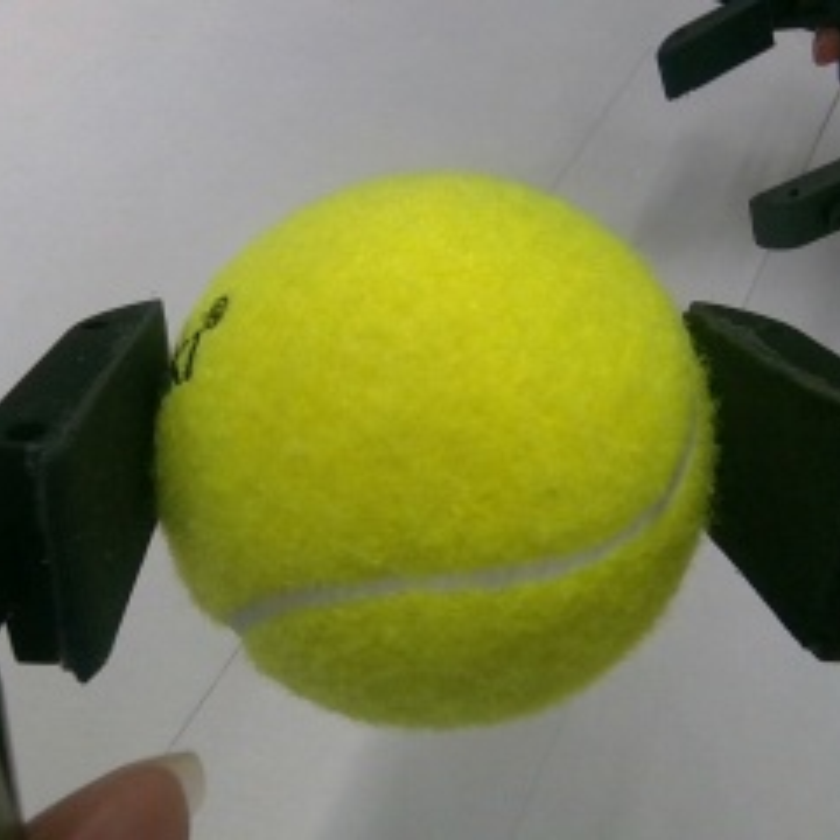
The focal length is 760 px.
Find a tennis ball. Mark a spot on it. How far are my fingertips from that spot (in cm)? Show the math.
Where the fingertips would meet: at (408, 387), depth ≈ 10.8 cm
Tennis ball: at (439, 449), depth ≈ 8.0 cm
Ahead = object depth − fingertip depth = 8.0 − 10.8 = -2.8 cm
Right of the fingertips ≈ 0.2 cm
Down from the fingertips ≈ 0.8 cm
Straight-line distance = √(ahead² + right² + down²) = √((-2.8)² + 0.2² + 0.8²) = 2.9 cm
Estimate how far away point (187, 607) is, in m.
0.231
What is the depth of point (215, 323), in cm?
9.4
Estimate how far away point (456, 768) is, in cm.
21.3
